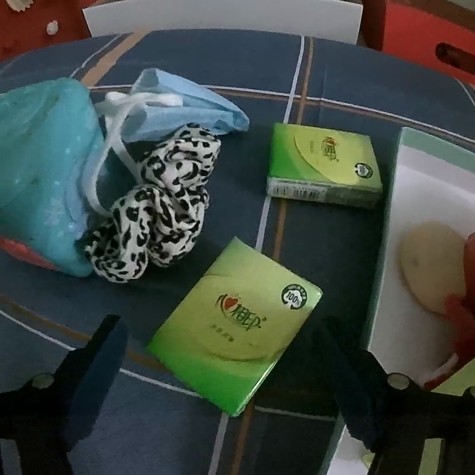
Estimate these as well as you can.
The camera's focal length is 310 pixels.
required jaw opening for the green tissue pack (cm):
4.6
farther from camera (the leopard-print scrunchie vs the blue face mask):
blue face mask
